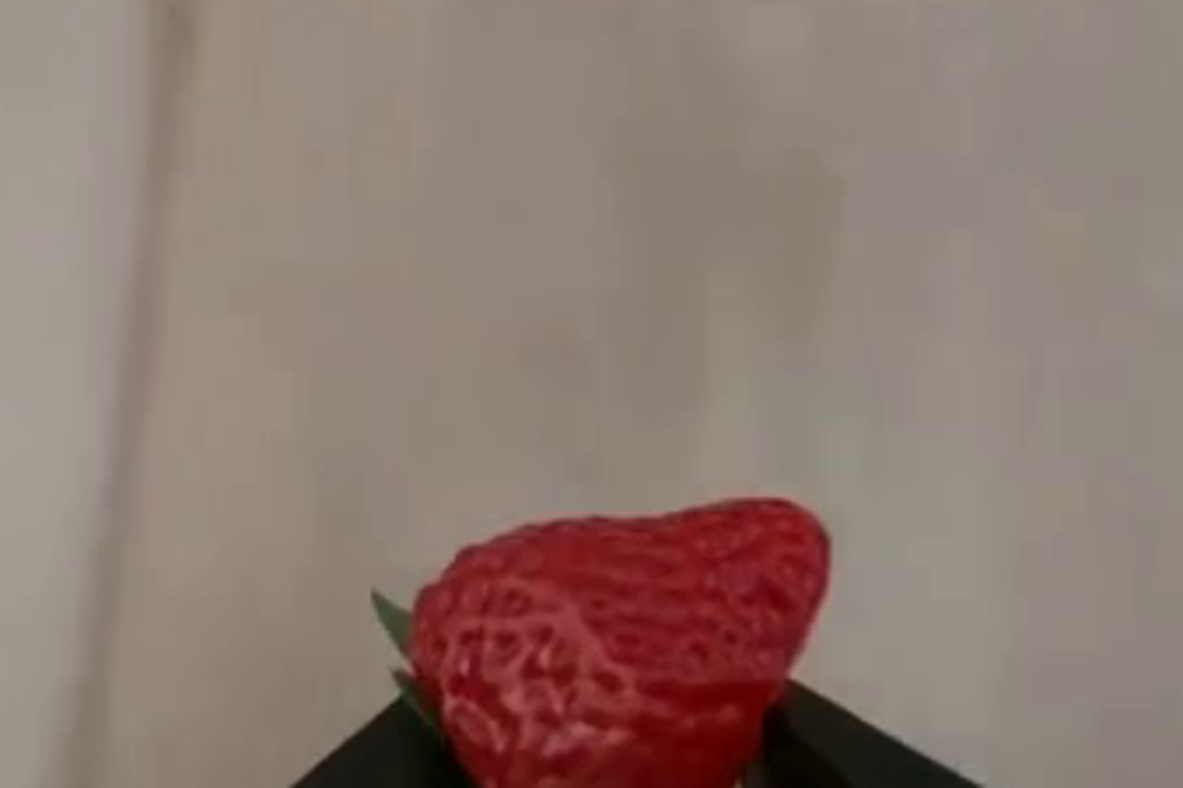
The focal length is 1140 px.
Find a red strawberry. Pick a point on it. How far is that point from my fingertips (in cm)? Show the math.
Where the fingertips would meet: at (597, 725), depth ≈ 10.9 cm
Red strawberry: at (610, 628), depth ≈ 8.9 cm
Ahead = object depth − fingertip depth = 8.9 − 10.9 = -2.0 cm
Right of the fingertips ≈ -0.1 cm
Down from the fingertips ≈ -1.1 cm
Straight-line distance = √(ahead² + right² + down²) = √((-2.0)² + (-0.1)² + (-1.1)²) = 2.3 cm
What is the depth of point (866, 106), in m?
0.18
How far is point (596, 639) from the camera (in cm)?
8.9
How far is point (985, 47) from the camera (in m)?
0.18
